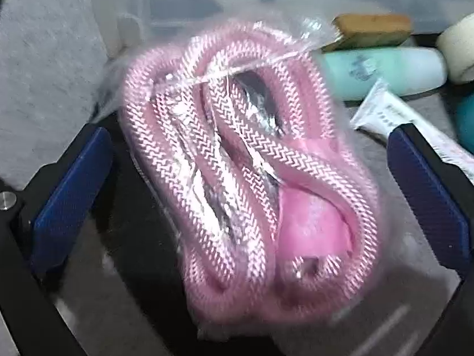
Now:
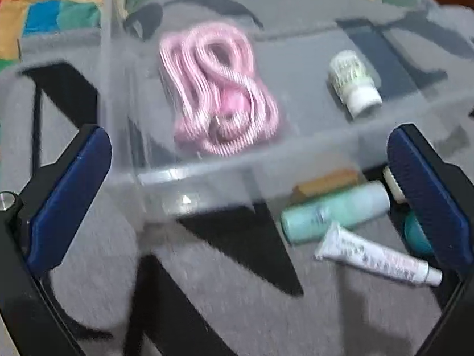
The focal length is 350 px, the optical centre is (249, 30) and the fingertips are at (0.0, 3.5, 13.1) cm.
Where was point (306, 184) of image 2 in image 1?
[349, 18]
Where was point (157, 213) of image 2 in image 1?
[141, 14]
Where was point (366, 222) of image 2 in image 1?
[415, 96]
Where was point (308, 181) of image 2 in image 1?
[351, 16]
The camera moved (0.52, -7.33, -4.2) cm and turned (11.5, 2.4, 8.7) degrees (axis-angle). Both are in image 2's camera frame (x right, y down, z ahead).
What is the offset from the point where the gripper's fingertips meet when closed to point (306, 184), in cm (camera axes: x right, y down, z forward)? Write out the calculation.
In image 1: (349, 18)
Lens distortion: too large to triangulate
Depth by eye ≈ 19.3 cm
Right of the camera ≈ 3.4 cm
Down from the camera ≈ 9.2 cm
Offset = (right, down, depth) − fingertips = (3.4, 9.2, 19.3) − (0.0, 3.5, 13.1) = (3.4, 5.7, 6.2) cm
Would closing now pinch that exact spot? no
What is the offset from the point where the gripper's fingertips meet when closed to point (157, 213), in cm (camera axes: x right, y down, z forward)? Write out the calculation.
In image 1: (141, 14)
Lens distortion: too large to triangulate
Depth by eye ≈ 17.1 cm
Right of the camera ≈ -5.1 cm
Down from the camera ≈ 10.2 cm
Offset = (right, down, depth) − fingertips = (-5.1, 10.2, 17.1) − (0.0, 3.5, 13.1) = (-5.1, 6.7, 4.0) cm
Would closing now pinch that exact spot? no
